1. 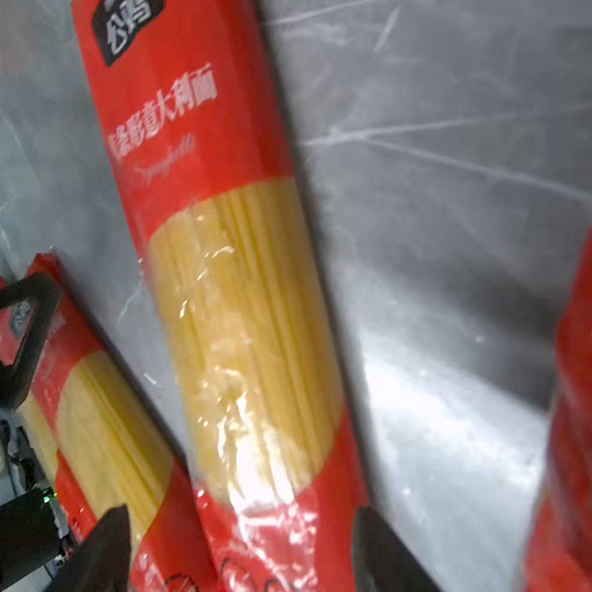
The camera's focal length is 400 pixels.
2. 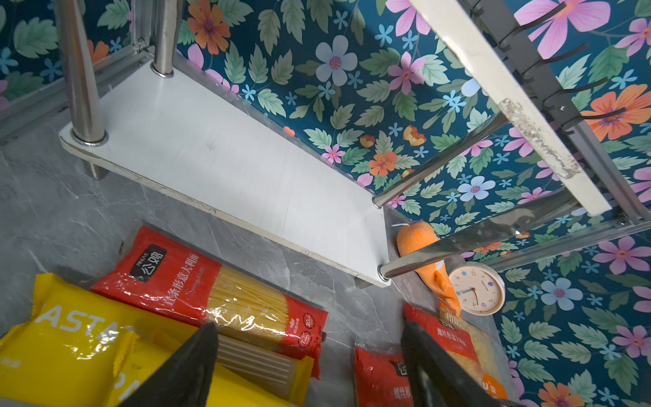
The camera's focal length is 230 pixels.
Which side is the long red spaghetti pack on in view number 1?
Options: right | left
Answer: left
